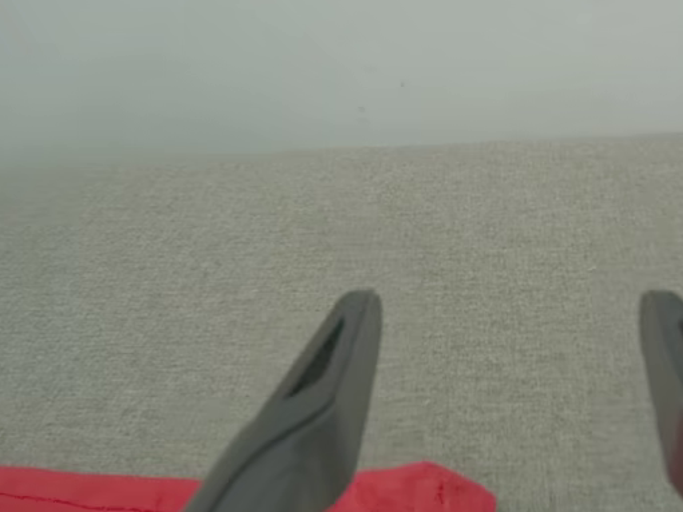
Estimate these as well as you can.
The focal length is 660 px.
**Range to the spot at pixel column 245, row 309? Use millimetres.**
Approximately 302 millimetres.

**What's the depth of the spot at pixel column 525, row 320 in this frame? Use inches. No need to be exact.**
Approximately 10 inches.

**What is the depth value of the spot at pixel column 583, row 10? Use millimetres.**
Approximately 467 millimetres.

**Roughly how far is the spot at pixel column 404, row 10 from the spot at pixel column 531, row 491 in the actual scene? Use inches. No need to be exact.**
Approximately 16 inches.

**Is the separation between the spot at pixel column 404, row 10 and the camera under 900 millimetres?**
Yes.

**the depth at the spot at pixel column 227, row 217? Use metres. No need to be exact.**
Approximately 0.37 metres.

